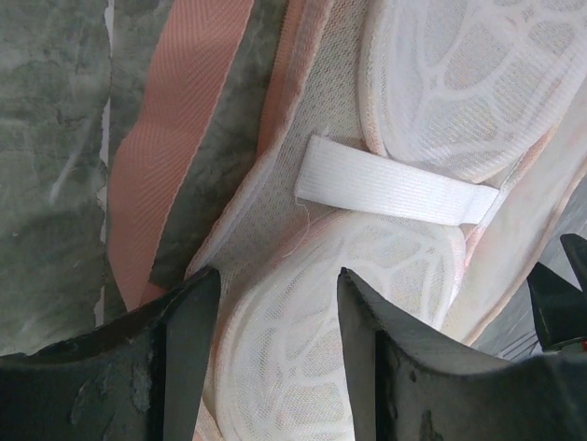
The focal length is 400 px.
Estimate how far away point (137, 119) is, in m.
0.109
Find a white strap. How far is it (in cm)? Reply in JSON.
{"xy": [351, 179], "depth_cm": 15.6}
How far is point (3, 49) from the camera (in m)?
0.085
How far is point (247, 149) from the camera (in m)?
0.135
